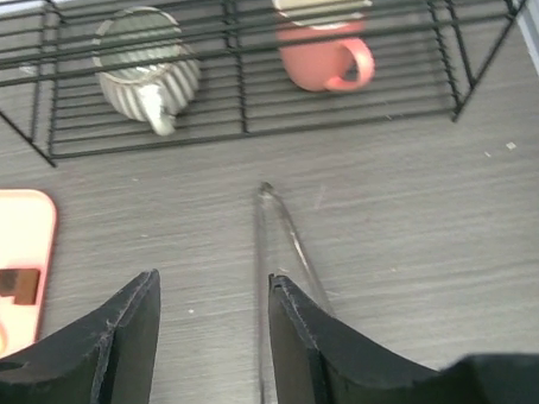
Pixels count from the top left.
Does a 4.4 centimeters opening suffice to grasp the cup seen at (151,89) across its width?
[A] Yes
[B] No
[B]
